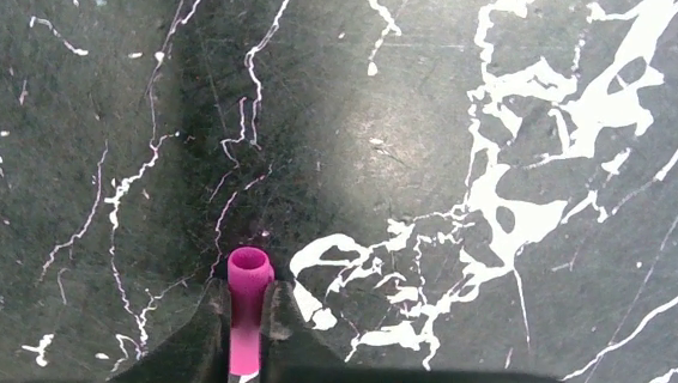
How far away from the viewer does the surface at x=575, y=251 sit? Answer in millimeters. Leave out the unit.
152

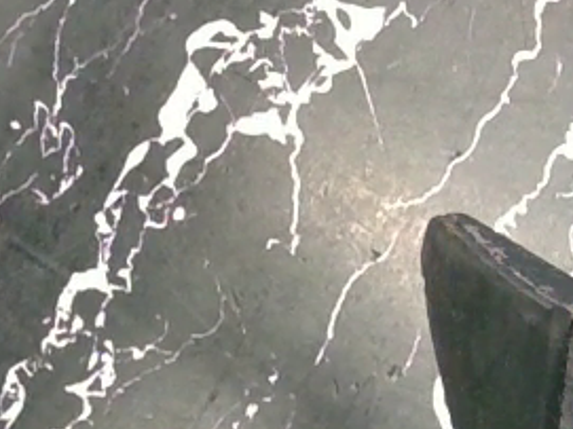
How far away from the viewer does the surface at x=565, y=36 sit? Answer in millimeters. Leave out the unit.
335

